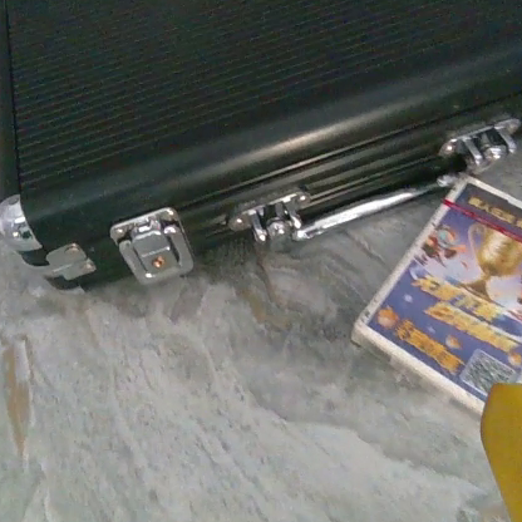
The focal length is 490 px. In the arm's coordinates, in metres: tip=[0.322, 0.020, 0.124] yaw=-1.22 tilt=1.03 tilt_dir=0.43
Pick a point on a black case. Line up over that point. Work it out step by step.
Black case: pixel (226, 82)
Where the gripper would land: (269, 481)
Error right in the image: about -0.006 m
Error up in the image: about 0.137 m
Image right, in the arm's axes = (cos(yaw), sin(yaw)) = (cos(-1.22), sin(-1.22)) = (0.344, -0.939)
Image up, in the arm's axes = (-sin(yaw), cos(yaw)) = (0.939, 0.344)
Move = error right * image right + error up * image up = -0.006 * (0.344, -0.939) + 0.137 * (0.939, 0.344) = (0.127, 0.053) m
Target = tip + move = (0.322, 0.020) + (0.127, 0.053) = (0.449, 0.073) m
Length of the move = sqrt(0.127^2 + 0.053^2) = 0.138 m
Already lined up (within 0.02 m)? 0.138 >= 0.02, so no
